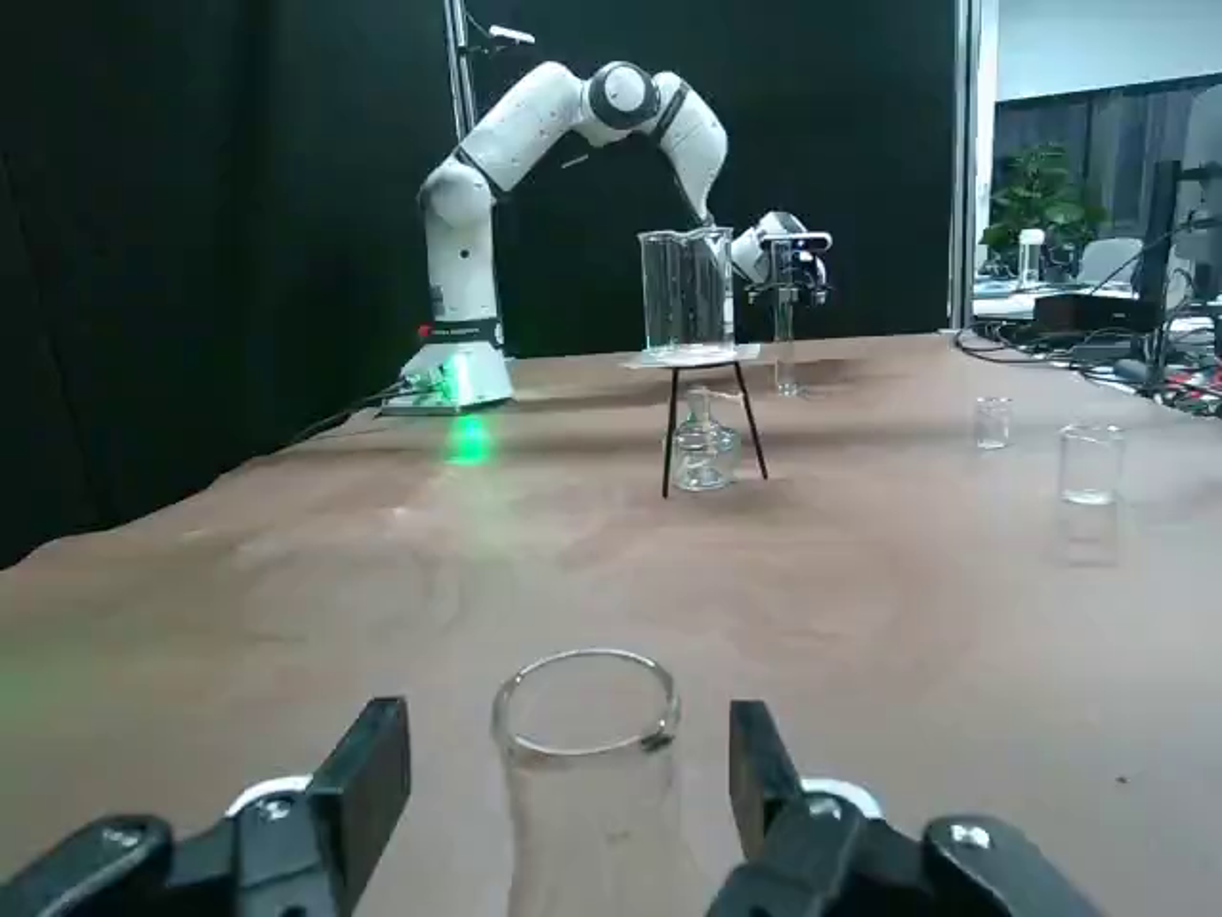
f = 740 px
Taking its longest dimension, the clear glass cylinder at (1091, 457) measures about 6.6 centimetres.
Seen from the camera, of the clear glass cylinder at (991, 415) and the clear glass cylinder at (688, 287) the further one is the clear glass cylinder at (991, 415).
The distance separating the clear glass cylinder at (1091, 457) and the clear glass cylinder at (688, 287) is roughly 37.4 centimetres.
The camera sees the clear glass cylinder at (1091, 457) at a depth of 61.5 centimetres.
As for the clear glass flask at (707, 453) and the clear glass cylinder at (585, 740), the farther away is the clear glass flask.
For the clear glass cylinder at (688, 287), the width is 8.3 centimetres.
